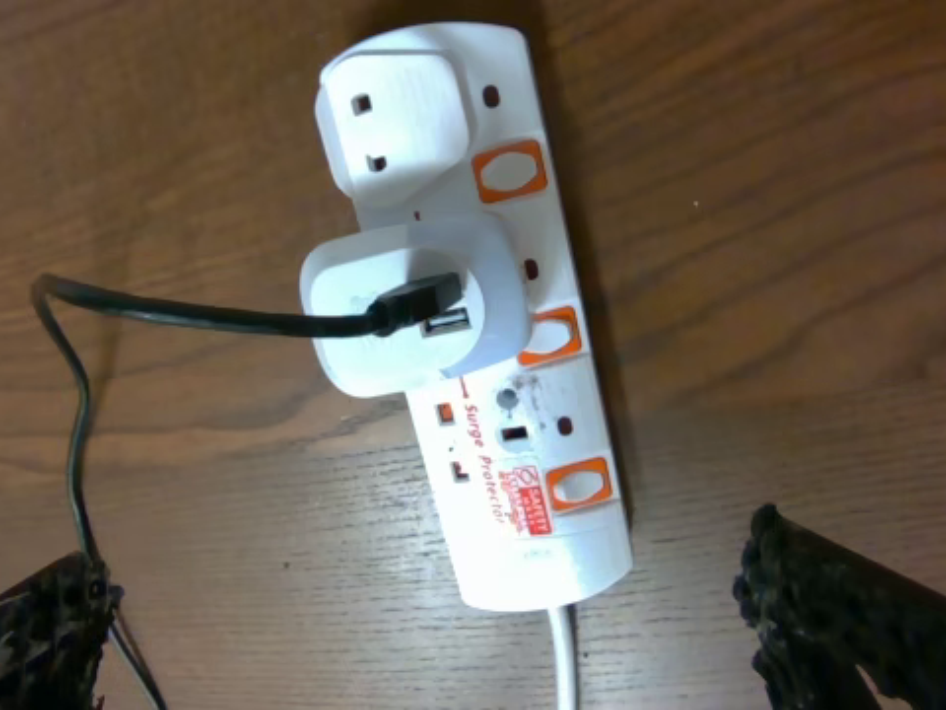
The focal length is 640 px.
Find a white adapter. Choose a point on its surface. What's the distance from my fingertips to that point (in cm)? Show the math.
Where the fingertips would meet: pixel (396, 587), depth: about 9.5 cm
White adapter: pixel (428, 105), depth: about 19.6 cm
Ahead = object depth - fingertip depth = 19.6 - 9.5 = 10.1 cm
Right of the fingertips: about 1.0 cm
Down from the fingertips: about -11.1 cm
Straight-line distance = sqrt(ahead^2 + right^2 + down^2) = sqrt(10.1^2 + 1.0^2 + (-11.1)^2) = 15.0 cm
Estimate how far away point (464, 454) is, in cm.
22.8
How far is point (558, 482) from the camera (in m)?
0.22
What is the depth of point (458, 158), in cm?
19.9
